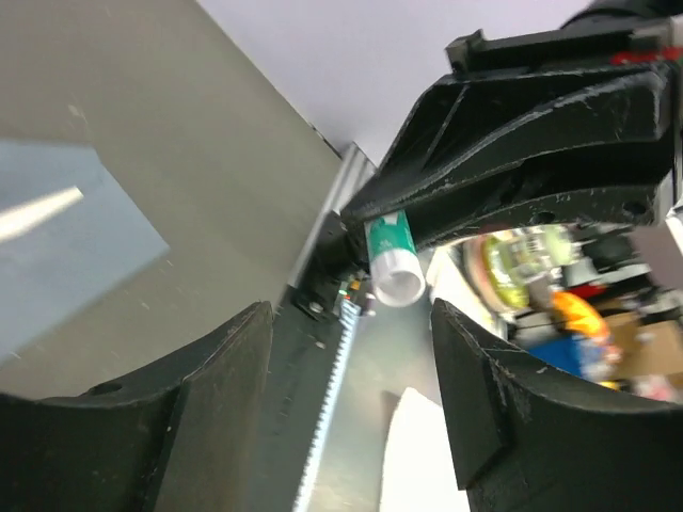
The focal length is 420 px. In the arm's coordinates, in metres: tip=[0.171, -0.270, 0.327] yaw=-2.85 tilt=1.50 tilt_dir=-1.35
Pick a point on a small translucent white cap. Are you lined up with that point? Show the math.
Small translucent white cap: pixel (395, 269)
Going straight down, the gripper lands at: (75, 434)
Error right in the picture ≈ 0.007 m
Error up in the picture ≈ 0.014 m
Picture right, in the arm's axes = (cos(yaw), sin(yaw)) = (cos(-2.85), sin(-2.85)) = (-0.958, -0.287)
Picture up, in the arm's axes = (-sin(yaw), cos(yaw)) = (0.287, -0.958)
Move = error right * picture right + error up * picture up = 0.007 * (-0.958, -0.287) + 0.014 * (0.287, -0.958) = (-0.003, -0.015) m
New position = tip + move = (0.171, -0.270) + (-0.003, -0.015) = (0.168, -0.285) m
Length of the move = sqrt((-0.003)^2 + (-0.015)^2) = 0.015 m
Lined up (within 0.02 m)? 0.015 < 0.02, so yes
